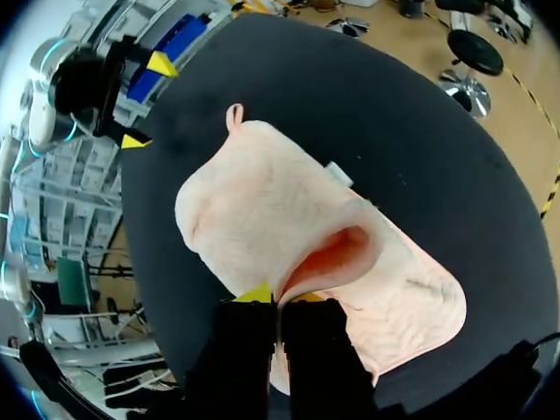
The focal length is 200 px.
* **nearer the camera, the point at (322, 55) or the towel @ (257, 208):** towel @ (257, 208)
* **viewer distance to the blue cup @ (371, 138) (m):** not in the image
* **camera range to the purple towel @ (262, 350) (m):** not in frame
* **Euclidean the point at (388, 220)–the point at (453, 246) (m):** 0.078
